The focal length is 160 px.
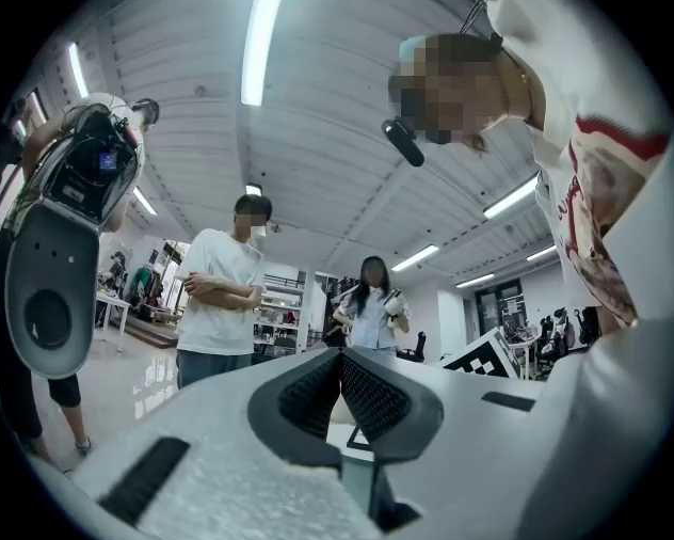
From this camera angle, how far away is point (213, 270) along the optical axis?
0.624 m

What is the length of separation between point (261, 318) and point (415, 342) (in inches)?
171.25

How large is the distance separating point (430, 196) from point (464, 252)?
211.7cm

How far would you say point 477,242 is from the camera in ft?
9.278

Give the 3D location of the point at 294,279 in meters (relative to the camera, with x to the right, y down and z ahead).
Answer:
(-1.270, 0.273, 4.754)

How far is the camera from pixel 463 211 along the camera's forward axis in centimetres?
221.6

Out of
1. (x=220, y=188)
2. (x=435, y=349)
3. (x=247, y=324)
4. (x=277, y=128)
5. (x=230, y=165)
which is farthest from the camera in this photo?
(x=435, y=349)

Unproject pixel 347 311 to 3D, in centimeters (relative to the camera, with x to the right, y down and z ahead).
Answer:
(8.2, 33.6, 128.4)

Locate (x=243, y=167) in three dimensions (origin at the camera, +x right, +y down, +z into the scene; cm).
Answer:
(-120.7, -133.4, 170.7)

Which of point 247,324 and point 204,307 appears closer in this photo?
point 204,307

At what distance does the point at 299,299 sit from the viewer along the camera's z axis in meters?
3.952

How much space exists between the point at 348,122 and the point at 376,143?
1.321 feet

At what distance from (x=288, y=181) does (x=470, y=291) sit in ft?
22.336

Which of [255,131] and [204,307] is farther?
[255,131]

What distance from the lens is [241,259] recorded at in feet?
2.438

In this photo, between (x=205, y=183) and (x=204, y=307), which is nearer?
(x=204, y=307)

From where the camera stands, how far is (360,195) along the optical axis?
2.293 m

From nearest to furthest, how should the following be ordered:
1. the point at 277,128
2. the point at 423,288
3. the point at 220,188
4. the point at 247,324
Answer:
the point at 247,324 → the point at 277,128 → the point at 220,188 → the point at 423,288

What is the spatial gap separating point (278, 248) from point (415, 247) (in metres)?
3.285

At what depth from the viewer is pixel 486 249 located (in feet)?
9.804

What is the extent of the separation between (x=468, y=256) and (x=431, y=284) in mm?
1445

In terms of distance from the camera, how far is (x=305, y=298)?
149.74 inches

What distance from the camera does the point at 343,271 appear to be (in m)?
4.778
